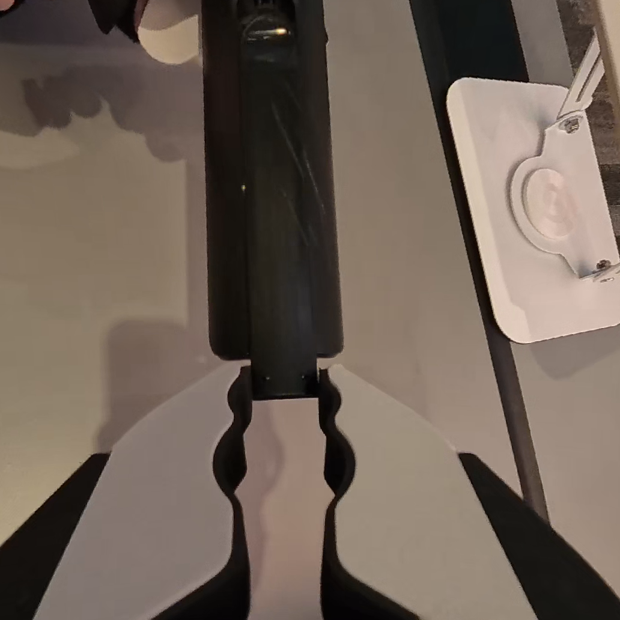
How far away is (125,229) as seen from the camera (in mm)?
300

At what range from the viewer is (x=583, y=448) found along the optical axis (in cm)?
41.0

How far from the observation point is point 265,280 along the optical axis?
14.8cm

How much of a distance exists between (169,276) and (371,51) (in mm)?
248

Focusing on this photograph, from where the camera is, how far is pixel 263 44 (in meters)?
0.173

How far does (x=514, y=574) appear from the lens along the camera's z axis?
0.218ft

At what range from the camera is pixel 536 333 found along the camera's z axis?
0.416 m

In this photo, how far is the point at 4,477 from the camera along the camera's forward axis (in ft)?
0.769

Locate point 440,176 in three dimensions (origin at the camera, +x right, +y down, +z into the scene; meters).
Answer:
(0.102, -0.100, 0.418)

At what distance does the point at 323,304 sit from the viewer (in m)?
0.152

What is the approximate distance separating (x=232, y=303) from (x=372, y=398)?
5.9cm

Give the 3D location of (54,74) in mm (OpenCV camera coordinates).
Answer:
(-151, -134, 309)

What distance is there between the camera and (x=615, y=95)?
1.003 ft

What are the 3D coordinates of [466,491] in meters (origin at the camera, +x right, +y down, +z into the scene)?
(0.028, 0.033, 0.083)
